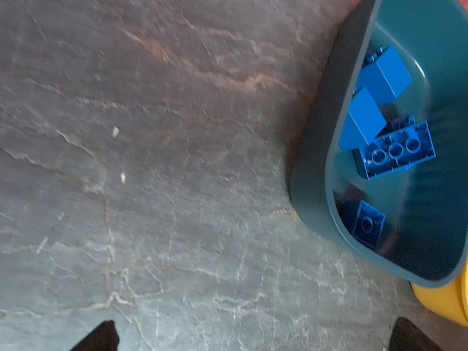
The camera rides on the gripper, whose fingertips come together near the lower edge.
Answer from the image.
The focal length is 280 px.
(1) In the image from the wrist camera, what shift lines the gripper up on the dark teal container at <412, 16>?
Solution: Right 16.4 centimeters; up 9.7 centimeters
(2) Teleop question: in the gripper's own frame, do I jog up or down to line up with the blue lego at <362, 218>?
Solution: Down
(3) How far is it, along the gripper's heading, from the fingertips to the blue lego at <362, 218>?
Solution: 14.1 centimeters
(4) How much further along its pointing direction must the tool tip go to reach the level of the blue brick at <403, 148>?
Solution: 17.6 centimeters
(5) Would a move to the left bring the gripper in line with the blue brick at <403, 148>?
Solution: No
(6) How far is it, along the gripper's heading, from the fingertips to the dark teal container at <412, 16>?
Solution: 25.5 centimeters
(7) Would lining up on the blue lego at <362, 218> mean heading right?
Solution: Yes
